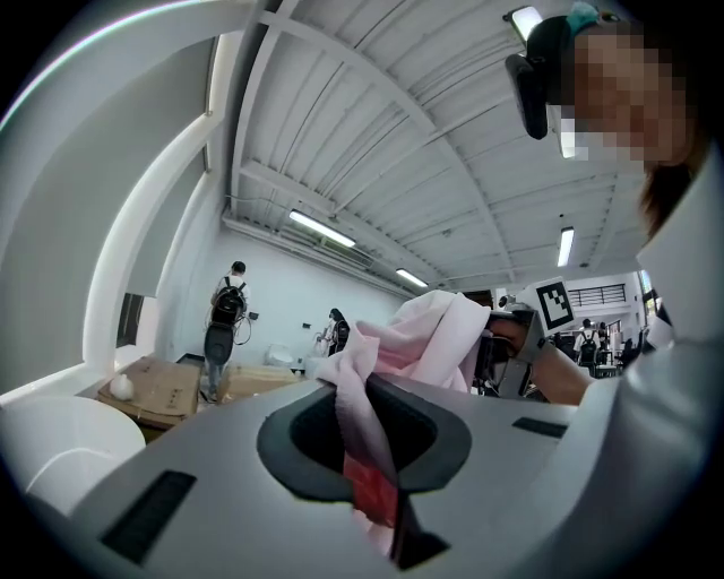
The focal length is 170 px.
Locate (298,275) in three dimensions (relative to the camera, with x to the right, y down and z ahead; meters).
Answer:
(-1.279, -0.343, 3.502)

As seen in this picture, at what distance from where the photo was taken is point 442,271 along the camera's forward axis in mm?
4054

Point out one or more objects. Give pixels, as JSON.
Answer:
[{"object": "fabric", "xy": [413, 340]}]

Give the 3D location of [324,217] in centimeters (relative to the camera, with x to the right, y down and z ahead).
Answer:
(-56.8, -123.3, 267.9)

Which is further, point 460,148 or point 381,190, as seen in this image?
point 381,190

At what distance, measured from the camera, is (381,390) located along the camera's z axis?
0.278 ft

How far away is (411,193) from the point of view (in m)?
2.036

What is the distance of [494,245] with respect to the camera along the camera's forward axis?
8.372ft

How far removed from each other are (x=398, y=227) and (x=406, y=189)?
85.1 centimetres

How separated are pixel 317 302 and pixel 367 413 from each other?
3734 millimetres

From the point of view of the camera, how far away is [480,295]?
4.117 meters

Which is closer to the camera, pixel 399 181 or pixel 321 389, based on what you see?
pixel 321 389

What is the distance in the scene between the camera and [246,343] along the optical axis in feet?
8.960

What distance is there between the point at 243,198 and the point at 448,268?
4.486 m

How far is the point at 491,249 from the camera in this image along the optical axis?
268.0 centimetres

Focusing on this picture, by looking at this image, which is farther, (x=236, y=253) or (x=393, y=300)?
(x=393, y=300)

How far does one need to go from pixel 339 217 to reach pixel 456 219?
1.787 m

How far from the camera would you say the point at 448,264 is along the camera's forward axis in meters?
3.623
